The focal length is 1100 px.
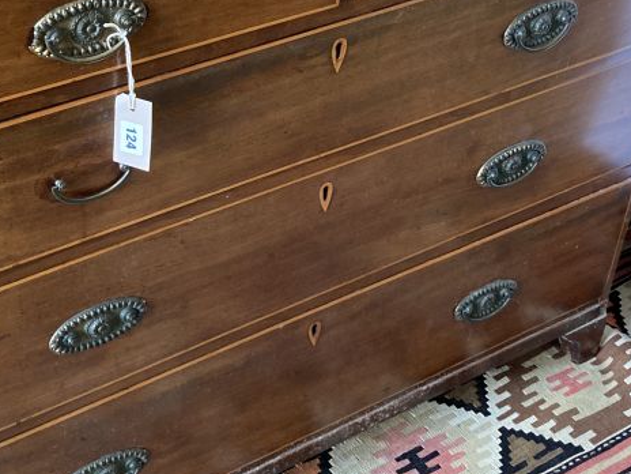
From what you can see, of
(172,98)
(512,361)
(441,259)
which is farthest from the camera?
(512,361)

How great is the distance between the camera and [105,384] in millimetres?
1177

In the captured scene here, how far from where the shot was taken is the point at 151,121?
3.25ft

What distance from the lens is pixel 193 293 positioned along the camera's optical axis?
1.19 meters

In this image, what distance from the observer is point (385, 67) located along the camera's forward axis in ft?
3.89

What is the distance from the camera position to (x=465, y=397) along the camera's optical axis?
1.74 m

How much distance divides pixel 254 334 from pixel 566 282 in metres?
0.57

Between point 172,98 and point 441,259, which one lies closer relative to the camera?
point 172,98

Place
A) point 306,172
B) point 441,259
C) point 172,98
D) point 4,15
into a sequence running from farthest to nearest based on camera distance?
point 441,259 → point 306,172 → point 172,98 → point 4,15

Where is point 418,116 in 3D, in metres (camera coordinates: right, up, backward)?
(0.12, 0.14, -1.26)

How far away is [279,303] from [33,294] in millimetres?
340

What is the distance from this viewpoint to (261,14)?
1.03m

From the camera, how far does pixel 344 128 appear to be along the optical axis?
1199mm

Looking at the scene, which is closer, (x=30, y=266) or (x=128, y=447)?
(x=30, y=266)

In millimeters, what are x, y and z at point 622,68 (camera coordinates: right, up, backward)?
(391, 217, -1446)

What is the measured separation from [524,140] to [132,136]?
60cm

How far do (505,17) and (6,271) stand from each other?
628 millimetres

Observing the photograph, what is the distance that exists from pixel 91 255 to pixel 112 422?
0.24 meters

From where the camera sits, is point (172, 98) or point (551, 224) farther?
point (551, 224)

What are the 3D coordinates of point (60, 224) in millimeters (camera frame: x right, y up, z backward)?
(-240, 12, -1018)

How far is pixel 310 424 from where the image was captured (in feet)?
4.84

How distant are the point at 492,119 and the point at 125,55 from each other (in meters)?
0.55

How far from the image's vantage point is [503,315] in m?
1.62
